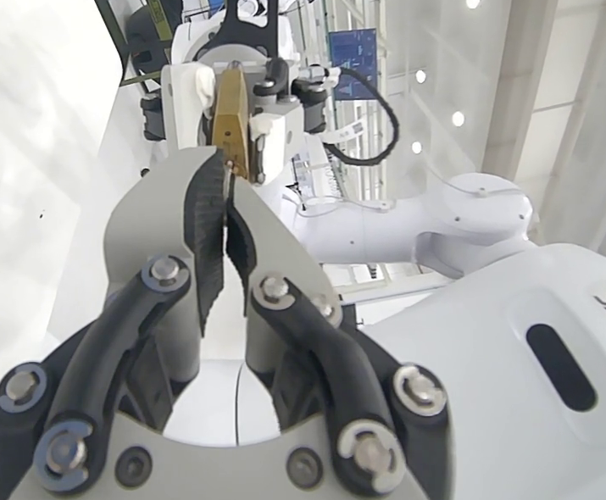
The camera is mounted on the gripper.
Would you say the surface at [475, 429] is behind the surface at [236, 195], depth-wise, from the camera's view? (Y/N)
Y.
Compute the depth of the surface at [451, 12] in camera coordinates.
480.8 cm.
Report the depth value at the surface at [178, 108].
13.1 cm.
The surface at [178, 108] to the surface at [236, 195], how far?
4.2 cm.
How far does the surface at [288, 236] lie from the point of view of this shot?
10.8 cm.
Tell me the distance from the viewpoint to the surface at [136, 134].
230.3 cm.
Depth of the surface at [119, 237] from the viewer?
8.6 cm.
